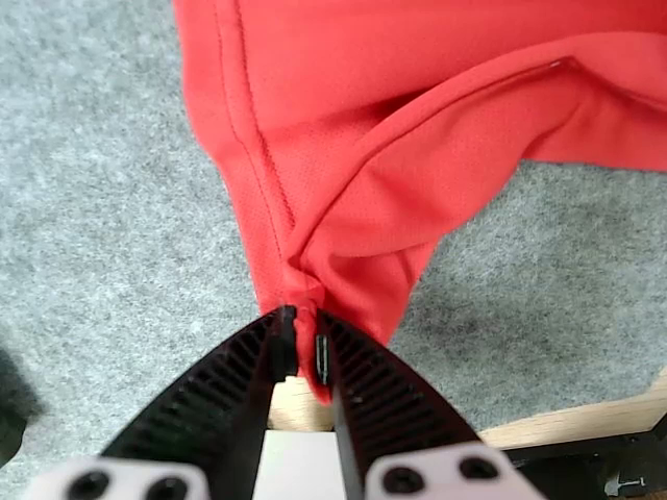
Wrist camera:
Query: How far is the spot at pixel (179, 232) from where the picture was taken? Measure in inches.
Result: 7.0in
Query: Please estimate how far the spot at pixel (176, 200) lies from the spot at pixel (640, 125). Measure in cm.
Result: 15.6cm
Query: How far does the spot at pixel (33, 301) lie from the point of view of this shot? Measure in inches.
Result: 7.6in
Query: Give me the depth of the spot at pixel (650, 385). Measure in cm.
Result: 20.9cm
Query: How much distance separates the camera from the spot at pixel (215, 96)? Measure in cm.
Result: 14.6cm
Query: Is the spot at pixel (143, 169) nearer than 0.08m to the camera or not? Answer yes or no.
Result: No
